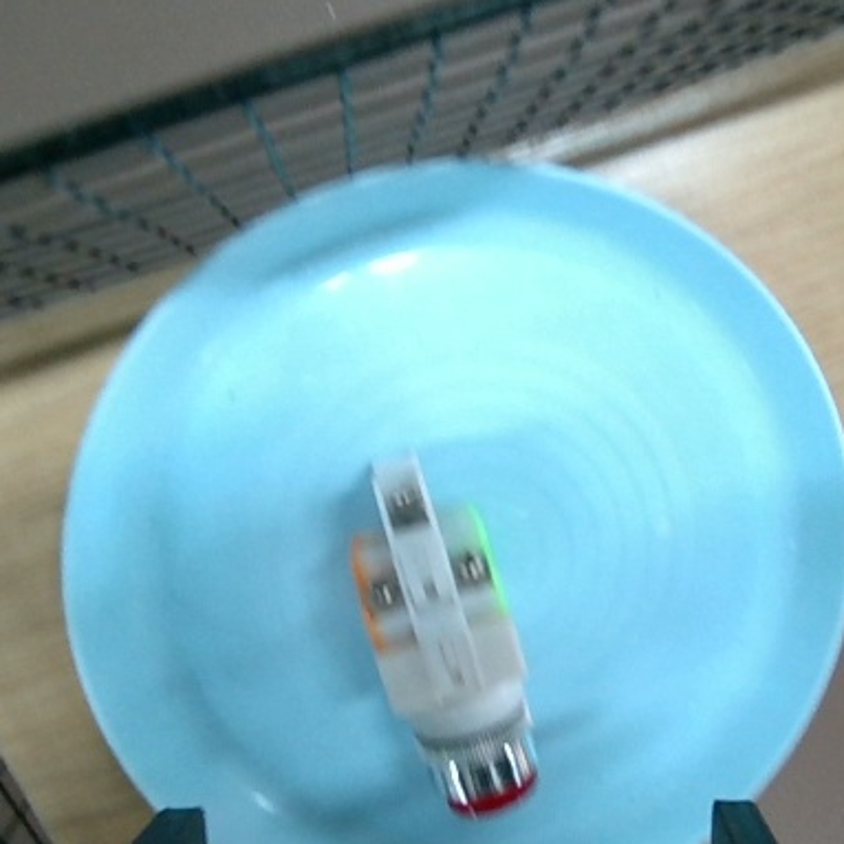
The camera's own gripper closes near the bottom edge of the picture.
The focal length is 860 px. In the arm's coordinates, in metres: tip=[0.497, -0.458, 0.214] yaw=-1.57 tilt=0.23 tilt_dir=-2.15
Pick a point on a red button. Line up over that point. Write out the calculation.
Red button: at (448, 648)
Where the gripper would land: (444, 740)
Gap right in the image ≈ 0.002 m
Gap up in the image ≈ 0.021 m
Image right, in the arm's axes = (cos(yaw), sin(yaw)) = (cos(-1.57), sin(-1.57)) = (0.001, -1.000)
Image up, in the arm's axes = (-sin(yaw), cos(yaw)) = (1.000, 0.001)
Move = gap right × image right + gap up × image up = 0.002 × (0.001, -1.000) + 0.021 × (1.000, 0.001) = (0.021, -0.002) m
Target = tip + move = (0.497, -0.458) + (0.021, -0.002) = (0.518, -0.460) m
Length of the move = √(0.021² + (-0.002)²) = 0.021 m
Lined up before moving (within 0.02 m)? 0.021 ≥ 0.02, so no
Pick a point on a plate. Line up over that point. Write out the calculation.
Plate: at (666, 384)
Where the gripper would land: (444, 740)
Gap right in the image ≈ 0.064 m
Gap up in the image ≈ 0.077 m
Image right, in the arm's axes = (cos(yaw), sin(yaw)) = (cos(-1.57), sin(-1.57)) = (0.001, -1.000)
Image up, in the arm's axes = (-sin(yaw), cos(yaw)) = (1.000, 0.001)
Move = gap right × image right + gap up × image up = 0.064 × (0.001, -1.000) + 0.077 × (1.000, 0.001) = (0.077, -0.064) m
Target = tip + move = (0.497, -0.458) + (0.077, -0.064) = (0.574, -0.522) m
Length of the move = √(0.077² + (-0.064)²) = 0.100 m
Lined up before moving (within 0.02 m)? 0.100 ≥ 0.02, so no
